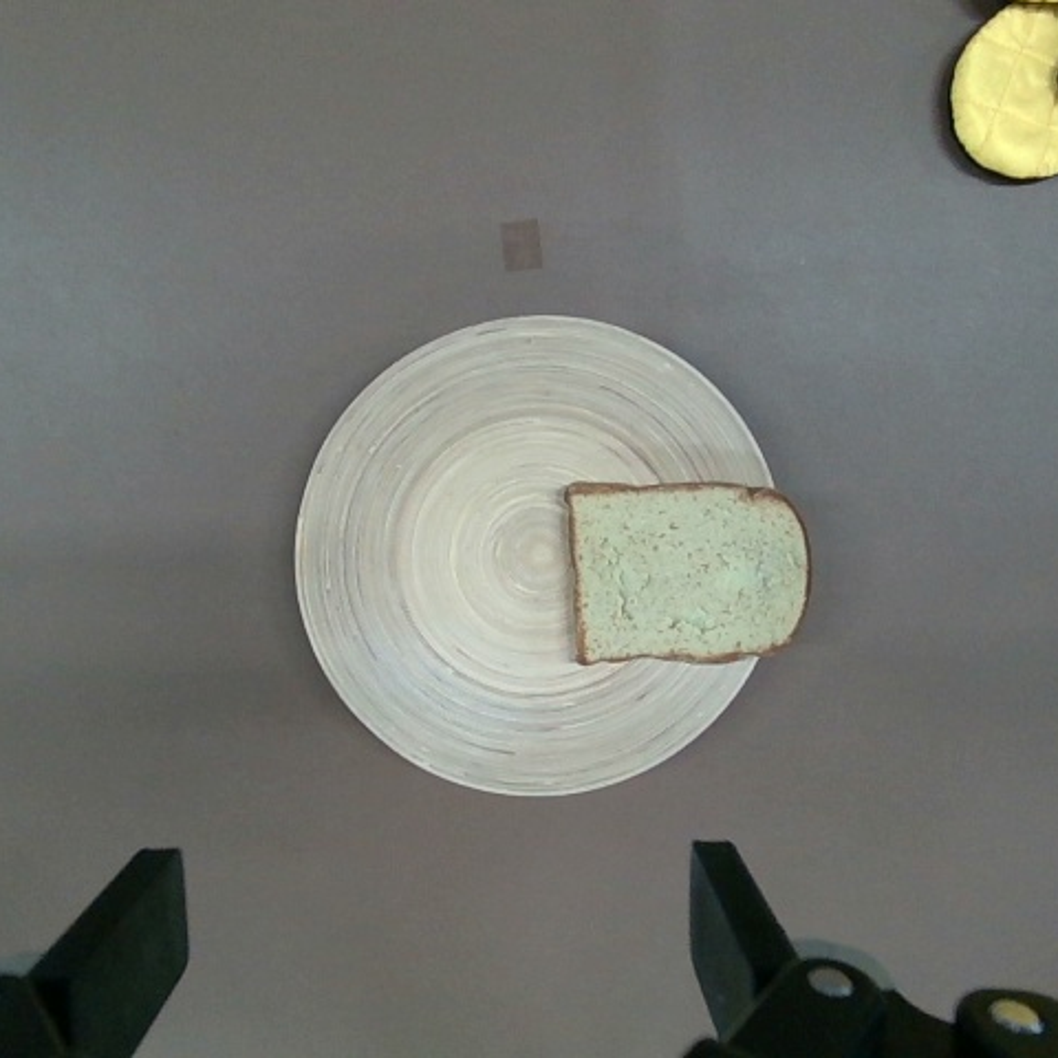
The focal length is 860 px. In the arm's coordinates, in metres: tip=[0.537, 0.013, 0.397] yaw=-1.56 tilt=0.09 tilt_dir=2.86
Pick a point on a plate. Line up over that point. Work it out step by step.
Plate: pixel (433, 563)
Going straight down, the gripper lands at: (496, 527)
Gap right in the image ≈ -0.041 m
Gap up in the image ≈ -0.023 m
Image right, in the arm's axes = (cos(yaw), sin(yaw)) = (cos(-1.56), sin(-1.56)) = (0.011, -1.000)
Image up, in the arm's axes = (-sin(yaw), cos(yaw)) = (1.000, 0.011)
Move = gap right × image right + gap up × image up = -0.041 × (0.011, -1.000) + (-0.023) × (1.000, 0.011) = (-0.023, 0.041) m
Target = tip + move = (0.537, 0.013) + (-0.023, 0.041) = (0.514, 0.054) m
Length of the move = √((-0.023)² + 0.041²) = 0.047 m
Lined up already (within 0.02 m)? 0.047 ≥ 0.02, so no
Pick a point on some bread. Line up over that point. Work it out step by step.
Bread: pixel (688, 571)
Going straight down, the gripper lands at: (496, 527)
Gap right in the image ≈ 0.118 m
Gap up in the image ≈ -0.023 m
Image right, in the arm's axes = (cos(yaw), sin(yaw)) = (cos(-1.56), sin(-1.56)) = (0.011, -1.000)
Image up, in the arm's axes = (-sin(yaw), cos(yaw)) = (1.000, 0.011)
Move = gap right × image right + gap up × image up = 0.118 × (0.011, -1.000) + (-0.023) × (1.000, 0.011) = (-0.022, -0.118) m
Target = tip + move = (0.537, 0.013) + (-0.022, -0.118) = (0.515, -0.105) m
Length of the move = √((-0.022)² + (-0.118)²) = 0.120 m
Lined up already (within 0.02 m)? 0.120 ≥ 0.02, so no
